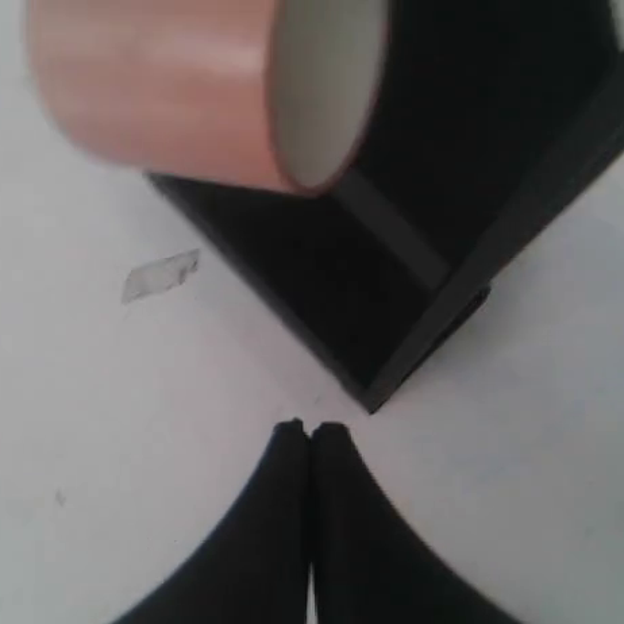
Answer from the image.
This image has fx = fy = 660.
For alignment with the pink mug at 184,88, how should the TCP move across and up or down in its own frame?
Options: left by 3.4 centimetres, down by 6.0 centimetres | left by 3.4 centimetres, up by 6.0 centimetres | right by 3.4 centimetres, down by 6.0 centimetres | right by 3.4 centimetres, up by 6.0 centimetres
left by 3.4 centimetres, up by 6.0 centimetres
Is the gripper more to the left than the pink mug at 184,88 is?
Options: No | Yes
No
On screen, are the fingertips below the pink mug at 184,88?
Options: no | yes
yes
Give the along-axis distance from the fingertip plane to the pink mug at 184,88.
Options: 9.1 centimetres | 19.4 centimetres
9.1 centimetres
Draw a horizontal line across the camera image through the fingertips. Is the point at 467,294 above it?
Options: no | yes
yes
